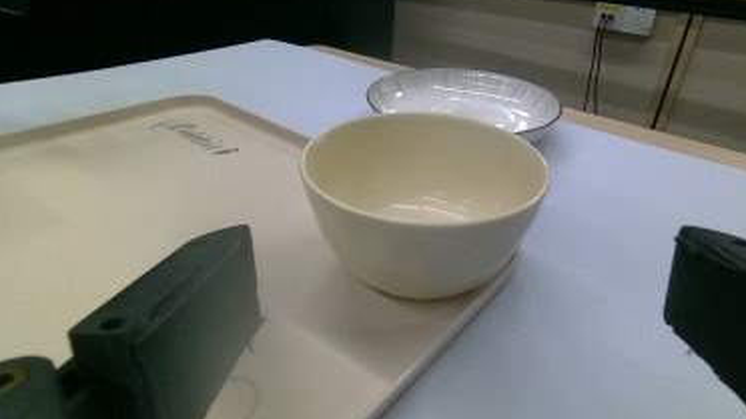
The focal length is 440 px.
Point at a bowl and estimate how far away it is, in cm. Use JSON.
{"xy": [426, 201], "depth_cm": 29.2}
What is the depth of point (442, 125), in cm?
26.4
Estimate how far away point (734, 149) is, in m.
1.306
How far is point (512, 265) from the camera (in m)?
0.236
